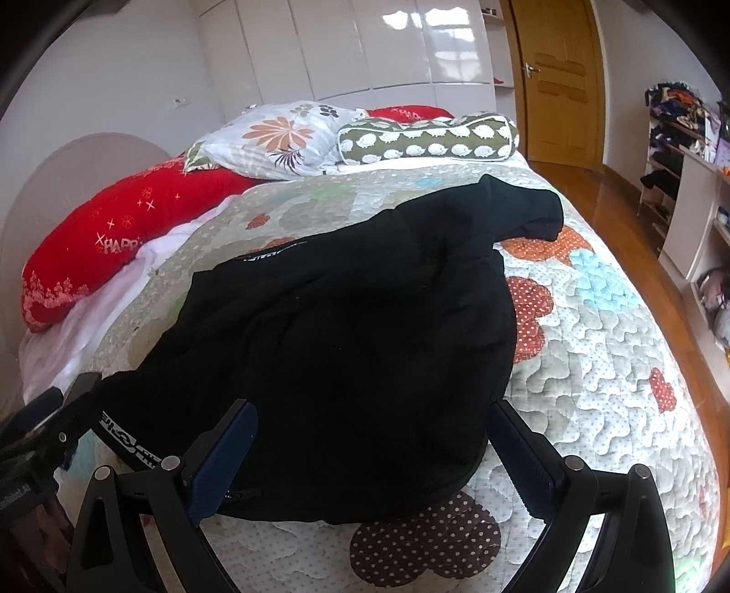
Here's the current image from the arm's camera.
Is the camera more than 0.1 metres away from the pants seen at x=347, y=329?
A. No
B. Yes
B.
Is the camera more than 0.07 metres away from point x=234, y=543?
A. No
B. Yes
B.
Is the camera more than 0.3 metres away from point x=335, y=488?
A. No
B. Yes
A.
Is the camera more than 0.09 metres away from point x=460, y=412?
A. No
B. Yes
B.
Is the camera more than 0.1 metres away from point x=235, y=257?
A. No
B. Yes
B.
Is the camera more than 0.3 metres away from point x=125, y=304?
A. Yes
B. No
A.
